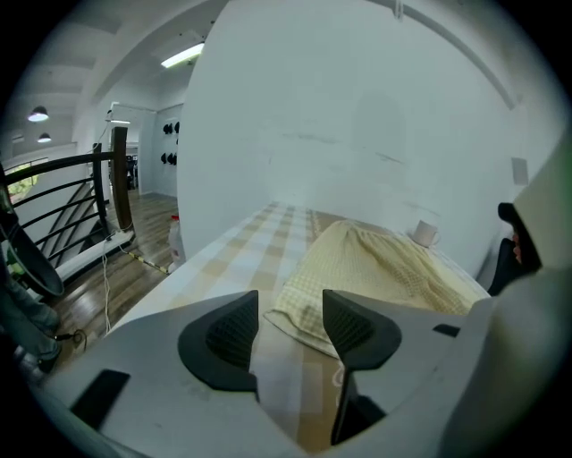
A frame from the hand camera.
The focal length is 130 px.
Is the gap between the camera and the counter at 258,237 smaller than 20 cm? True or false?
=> false
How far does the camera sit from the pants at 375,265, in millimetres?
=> 245 mm
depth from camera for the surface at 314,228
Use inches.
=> 14.5 in
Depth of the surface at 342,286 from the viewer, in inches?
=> 7.1 in
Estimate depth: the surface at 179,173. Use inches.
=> 22.9 in
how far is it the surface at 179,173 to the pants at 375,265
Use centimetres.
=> 91.8 cm
